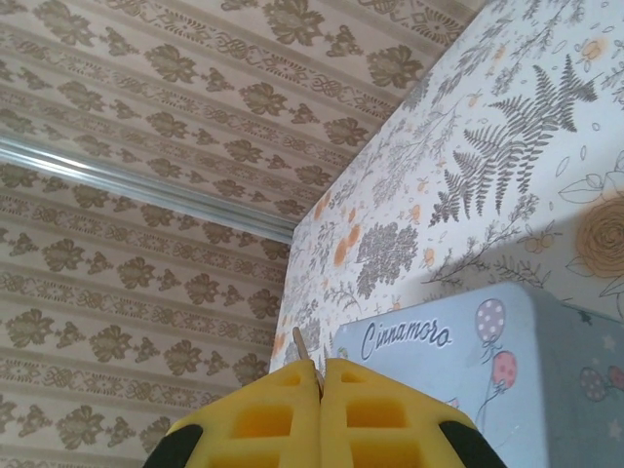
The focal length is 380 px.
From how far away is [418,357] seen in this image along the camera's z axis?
0.183 metres

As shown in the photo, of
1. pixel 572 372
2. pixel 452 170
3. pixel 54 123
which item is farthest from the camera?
pixel 54 123

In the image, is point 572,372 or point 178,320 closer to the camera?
point 572,372

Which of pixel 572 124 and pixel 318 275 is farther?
pixel 318 275

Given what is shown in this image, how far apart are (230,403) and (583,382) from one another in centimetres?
12.5

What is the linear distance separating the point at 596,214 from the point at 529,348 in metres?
0.114

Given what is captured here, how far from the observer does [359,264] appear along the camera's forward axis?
1.527 ft

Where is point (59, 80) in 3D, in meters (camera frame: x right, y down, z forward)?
(-0.399, -0.240, 0.589)

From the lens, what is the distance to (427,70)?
477 millimetres

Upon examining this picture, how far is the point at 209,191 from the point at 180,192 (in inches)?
2.46

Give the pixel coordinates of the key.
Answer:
[302, 350]

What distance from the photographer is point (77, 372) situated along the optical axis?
672 millimetres

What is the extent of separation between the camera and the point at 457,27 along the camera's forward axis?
16.65 inches

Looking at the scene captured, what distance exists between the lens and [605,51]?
22.1cm

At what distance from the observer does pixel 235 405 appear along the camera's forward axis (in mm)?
70

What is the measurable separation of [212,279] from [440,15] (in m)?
0.640

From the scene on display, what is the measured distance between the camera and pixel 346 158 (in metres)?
0.663

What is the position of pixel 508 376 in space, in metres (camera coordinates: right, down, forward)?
(0.068, 0.050, 0.132)
